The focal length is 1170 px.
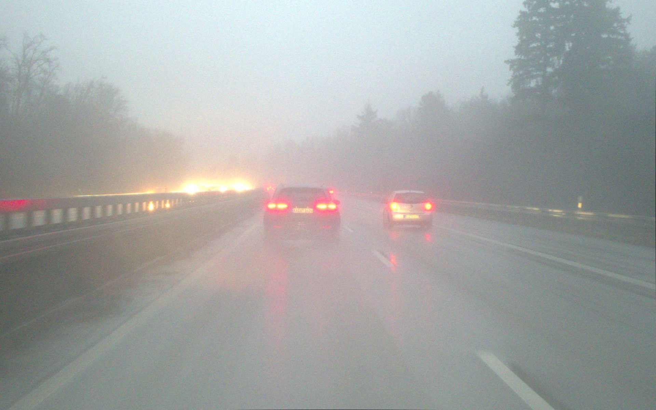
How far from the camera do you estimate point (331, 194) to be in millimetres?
27138

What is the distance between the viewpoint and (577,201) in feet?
137

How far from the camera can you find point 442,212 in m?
41.5

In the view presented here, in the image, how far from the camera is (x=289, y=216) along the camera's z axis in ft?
88.6

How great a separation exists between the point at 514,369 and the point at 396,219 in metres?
31.7

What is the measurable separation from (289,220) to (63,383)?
18.0 m

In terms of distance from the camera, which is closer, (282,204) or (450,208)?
(282,204)

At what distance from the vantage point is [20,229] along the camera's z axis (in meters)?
16.6

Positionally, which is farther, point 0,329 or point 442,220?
point 442,220

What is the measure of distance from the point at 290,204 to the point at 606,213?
18190mm

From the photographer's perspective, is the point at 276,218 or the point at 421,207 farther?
the point at 421,207

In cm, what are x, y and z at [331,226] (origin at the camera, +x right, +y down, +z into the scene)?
(14, 58, 2696)

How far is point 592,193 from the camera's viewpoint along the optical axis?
1646 inches

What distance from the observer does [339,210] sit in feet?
88.7

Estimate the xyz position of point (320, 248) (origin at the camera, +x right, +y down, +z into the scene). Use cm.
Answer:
(-12, 108, 2699)

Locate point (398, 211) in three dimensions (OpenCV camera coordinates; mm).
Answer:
(2571, 371, 41501)

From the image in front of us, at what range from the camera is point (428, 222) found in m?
41.4

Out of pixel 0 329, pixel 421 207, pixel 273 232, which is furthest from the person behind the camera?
pixel 421 207

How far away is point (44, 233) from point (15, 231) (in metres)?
1.40

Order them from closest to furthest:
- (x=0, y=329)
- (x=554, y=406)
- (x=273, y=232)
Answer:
(x=554, y=406) → (x=0, y=329) → (x=273, y=232)

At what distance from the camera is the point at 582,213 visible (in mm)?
41711

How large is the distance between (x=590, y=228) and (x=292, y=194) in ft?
59.4

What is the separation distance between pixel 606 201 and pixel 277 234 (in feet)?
61.4
